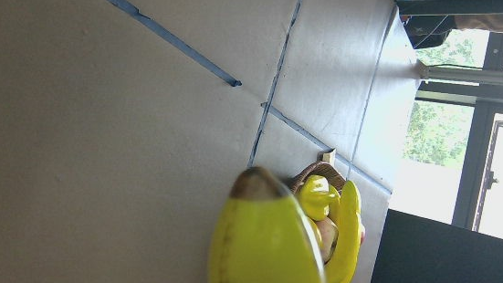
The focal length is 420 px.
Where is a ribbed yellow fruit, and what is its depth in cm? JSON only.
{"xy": [267, 270], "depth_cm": 12.5}
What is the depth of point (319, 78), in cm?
74.3
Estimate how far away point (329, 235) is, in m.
0.680
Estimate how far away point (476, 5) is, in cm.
104.7
